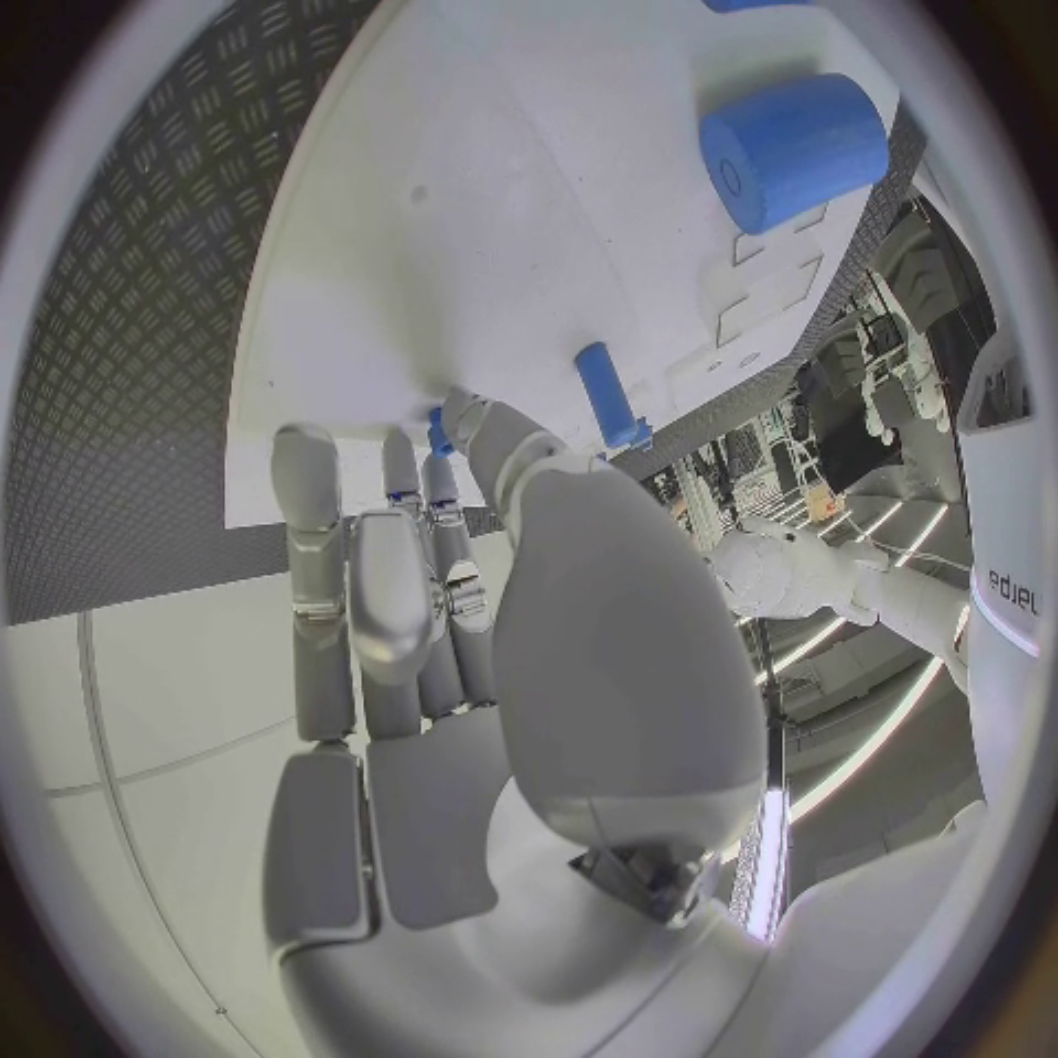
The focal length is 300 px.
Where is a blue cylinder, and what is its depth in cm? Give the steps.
Location: (607, 397)
Edge pixels: (586, 348), (626, 444)
Apparent size = sqrt((626 - 586)**2 + (444 - 348)**2) = 104 px
Real size ~ 4.0 cm
Distance from the camera = focal length * real size / apparent size = 300 * 4.0 / 104 = 11.5 cm
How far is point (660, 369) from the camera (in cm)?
18.4
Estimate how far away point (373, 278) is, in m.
0.065
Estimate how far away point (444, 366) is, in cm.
11.1
